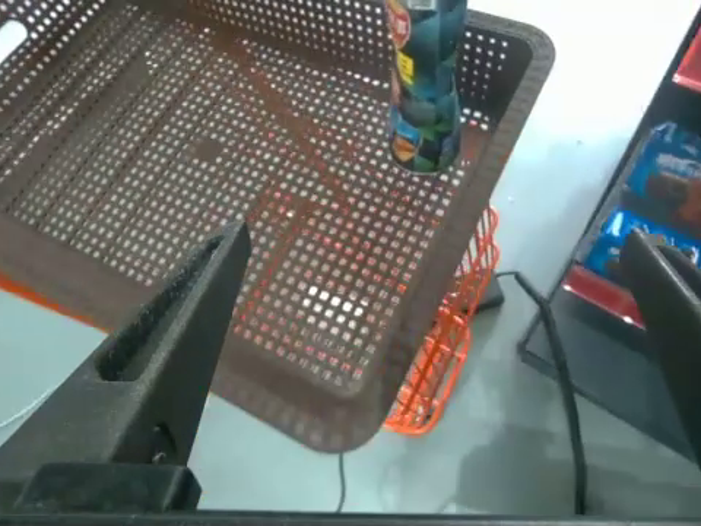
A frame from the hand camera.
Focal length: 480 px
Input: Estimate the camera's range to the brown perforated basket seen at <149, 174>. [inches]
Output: 18 in.
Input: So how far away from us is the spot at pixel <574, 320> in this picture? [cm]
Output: Somewhere near 99 cm.
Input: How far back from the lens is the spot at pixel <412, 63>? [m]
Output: Around 0.30 m.
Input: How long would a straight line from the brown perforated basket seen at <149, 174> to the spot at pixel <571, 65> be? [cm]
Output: About 131 cm apart.
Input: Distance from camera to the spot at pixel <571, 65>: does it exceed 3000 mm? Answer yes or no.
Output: No.
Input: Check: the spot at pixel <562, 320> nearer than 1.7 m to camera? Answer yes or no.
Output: Yes.
